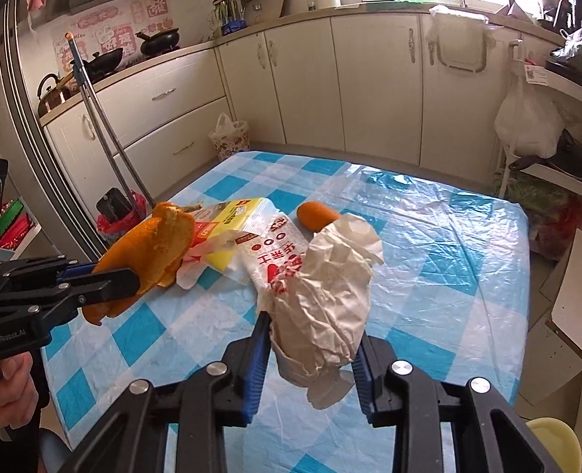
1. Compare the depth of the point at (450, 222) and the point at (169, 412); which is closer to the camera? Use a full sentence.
From the camera's viewpoint, the closer of the point at (450, 222) and the point at (169, 412) is the point at (169, 412).
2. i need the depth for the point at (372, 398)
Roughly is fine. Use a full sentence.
Along the camera's viewing axis, the point at (372, 398) is 7 cm out.
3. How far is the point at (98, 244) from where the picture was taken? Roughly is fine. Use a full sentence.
The estimated depth of the point at (98, 244) from the camera is 65 cm.
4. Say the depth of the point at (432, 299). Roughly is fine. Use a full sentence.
Looking through the camera, the point at (432, 299) is about 19 cm away.
